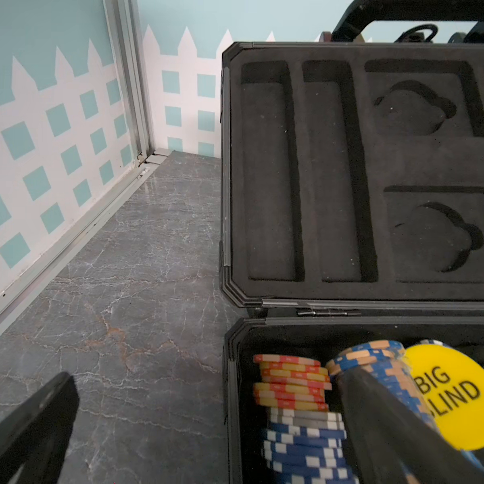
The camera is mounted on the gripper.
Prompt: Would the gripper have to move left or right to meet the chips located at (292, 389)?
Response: Relative to the gripper, the chips located at (292, 389) is on the right.

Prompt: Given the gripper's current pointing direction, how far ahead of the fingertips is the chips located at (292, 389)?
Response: Looking down the gripper's axis, the fingertips are behind the chips located at (292, 389) by 0.029 m.

